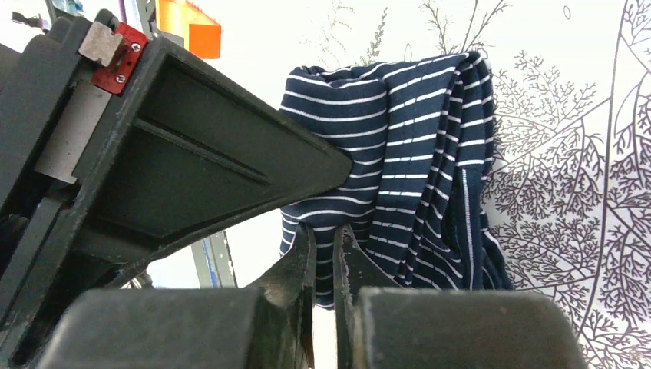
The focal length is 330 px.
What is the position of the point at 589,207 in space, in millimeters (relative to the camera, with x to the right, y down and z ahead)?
(76, 6, 96)

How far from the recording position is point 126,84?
0.096 meters

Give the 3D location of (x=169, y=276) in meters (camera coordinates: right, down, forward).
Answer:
(-0.282, 0.155, 0.583)

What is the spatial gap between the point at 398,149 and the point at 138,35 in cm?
9.3

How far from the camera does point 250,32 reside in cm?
21.8

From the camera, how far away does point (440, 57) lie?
11.5cm

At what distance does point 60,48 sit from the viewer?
8.1cm

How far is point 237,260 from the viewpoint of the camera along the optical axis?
0.321 m

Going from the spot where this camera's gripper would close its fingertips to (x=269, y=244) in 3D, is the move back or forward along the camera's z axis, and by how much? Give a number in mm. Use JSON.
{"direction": "forward", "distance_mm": 112}

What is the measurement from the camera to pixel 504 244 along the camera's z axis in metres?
0.118

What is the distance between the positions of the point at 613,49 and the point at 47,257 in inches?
6.28

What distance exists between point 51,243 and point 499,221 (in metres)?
0.139

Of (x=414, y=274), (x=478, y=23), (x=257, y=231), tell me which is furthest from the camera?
(x=257, y=231)

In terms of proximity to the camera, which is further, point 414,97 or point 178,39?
point 178,39

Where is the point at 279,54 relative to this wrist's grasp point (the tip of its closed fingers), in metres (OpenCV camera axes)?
(-0.029, -0.098, 0.048)

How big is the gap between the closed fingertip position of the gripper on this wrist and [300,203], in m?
0.019

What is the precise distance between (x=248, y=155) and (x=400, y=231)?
0.208 feet

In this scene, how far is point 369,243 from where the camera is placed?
14.1 cm

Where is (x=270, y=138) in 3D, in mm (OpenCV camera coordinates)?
(-21, -18, 118)

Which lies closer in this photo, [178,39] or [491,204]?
[491,204]

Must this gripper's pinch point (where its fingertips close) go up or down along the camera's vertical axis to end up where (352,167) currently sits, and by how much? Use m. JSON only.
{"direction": "up", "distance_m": 0.027}

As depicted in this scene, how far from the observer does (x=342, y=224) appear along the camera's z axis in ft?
0.444

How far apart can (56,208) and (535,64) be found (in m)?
0.142

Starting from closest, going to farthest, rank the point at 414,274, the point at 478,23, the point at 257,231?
1. the point at 478,23
2. the point at 414,274
3. the point at 257,231

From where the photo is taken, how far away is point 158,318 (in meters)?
0.032

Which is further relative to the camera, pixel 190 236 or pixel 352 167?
pixel 352 167

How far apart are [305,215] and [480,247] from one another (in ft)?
0.223
